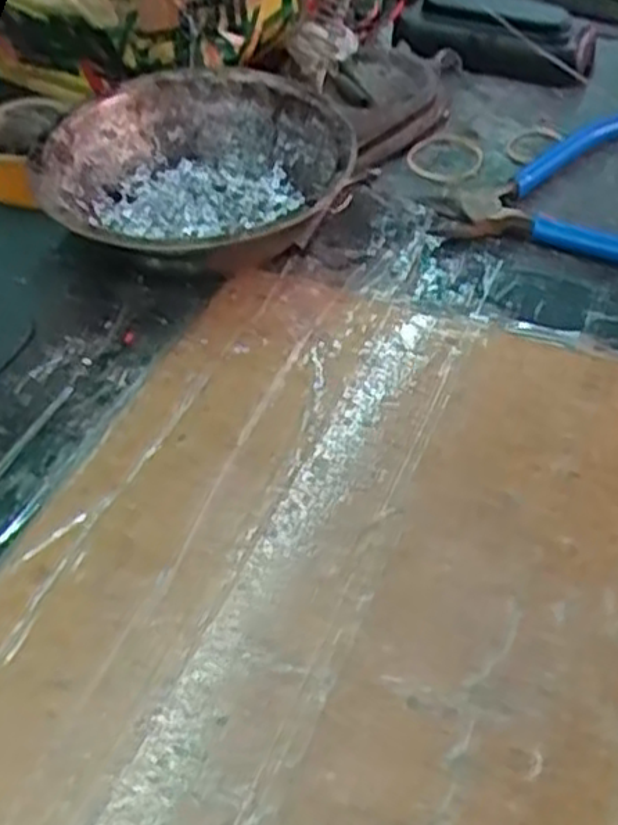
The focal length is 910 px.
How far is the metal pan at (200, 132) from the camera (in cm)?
37.9
